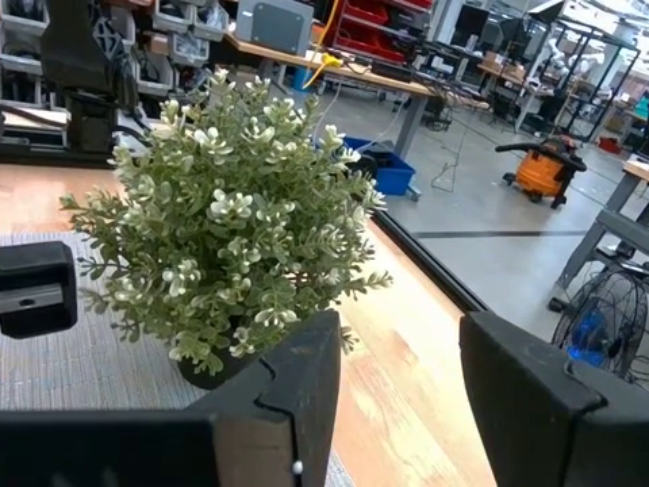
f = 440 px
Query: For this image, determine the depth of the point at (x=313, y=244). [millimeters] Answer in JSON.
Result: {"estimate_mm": 245}
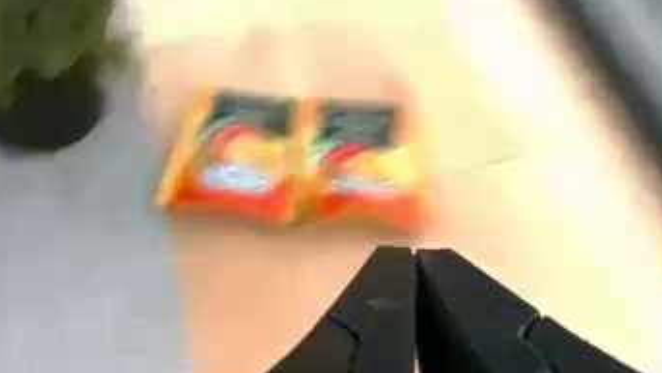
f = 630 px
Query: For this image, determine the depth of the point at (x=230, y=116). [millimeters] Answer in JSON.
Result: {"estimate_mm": 323}
